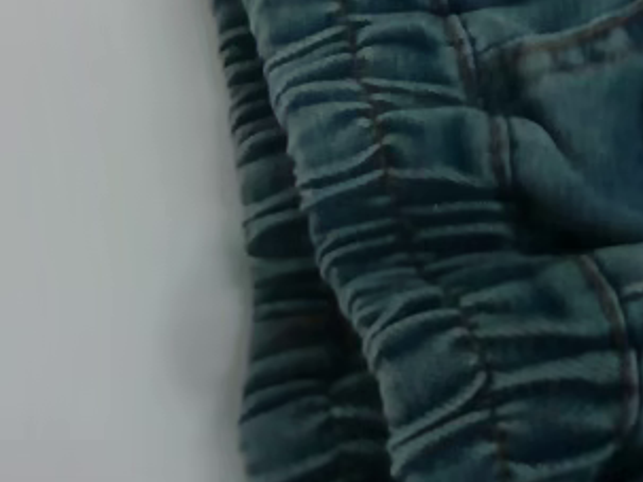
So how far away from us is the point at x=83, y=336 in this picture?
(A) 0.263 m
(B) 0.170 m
A
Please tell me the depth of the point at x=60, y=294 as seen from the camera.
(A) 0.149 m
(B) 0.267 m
B
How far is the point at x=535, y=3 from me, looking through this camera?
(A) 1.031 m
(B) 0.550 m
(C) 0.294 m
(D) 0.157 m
C
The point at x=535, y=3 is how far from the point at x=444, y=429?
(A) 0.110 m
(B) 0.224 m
A
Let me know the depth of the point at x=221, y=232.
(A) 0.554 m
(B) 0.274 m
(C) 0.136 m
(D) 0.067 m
B
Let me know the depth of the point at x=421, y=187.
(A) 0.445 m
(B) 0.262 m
B
